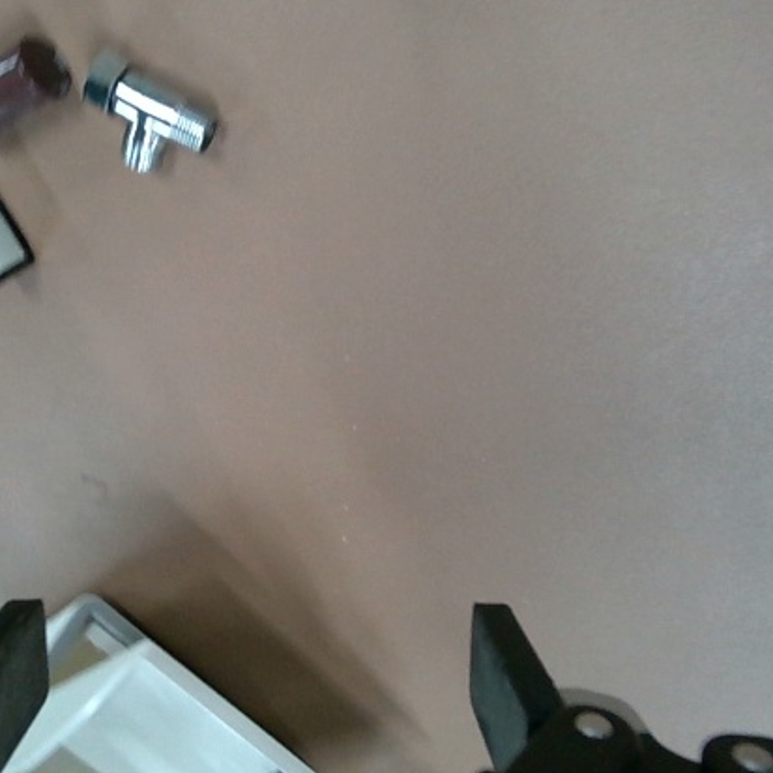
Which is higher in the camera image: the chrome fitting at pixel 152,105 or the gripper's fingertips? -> The chrome fitting at pixel 152,105
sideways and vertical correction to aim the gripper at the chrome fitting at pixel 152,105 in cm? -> 5.6 to the left / 16.3 up
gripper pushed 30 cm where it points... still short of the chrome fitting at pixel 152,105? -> No
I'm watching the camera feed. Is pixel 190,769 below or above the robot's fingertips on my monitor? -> Below
